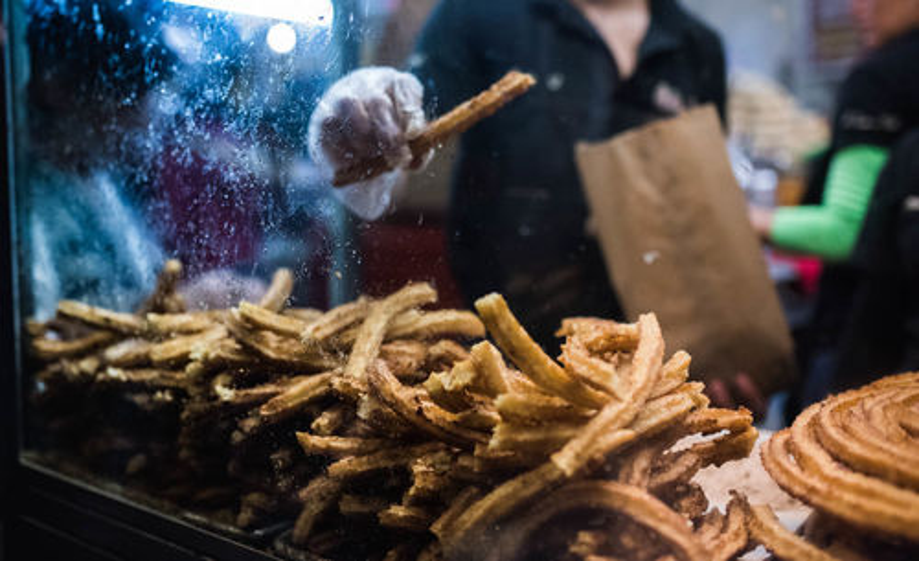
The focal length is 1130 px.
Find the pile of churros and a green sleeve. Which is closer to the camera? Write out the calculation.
Pile of churros: pixel (405, 425), depth ≈ 85.7 cm
Green sleeve: pixel (835, 208), depth ≈ 152.1 cm
Depths: 85.7 < 152.1
Closer to the camera: pile of churros
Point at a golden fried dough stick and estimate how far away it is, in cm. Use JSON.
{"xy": [445, 125], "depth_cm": 101.4}
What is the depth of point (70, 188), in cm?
118.1
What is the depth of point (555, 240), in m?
1.344
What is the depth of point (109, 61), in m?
1.107
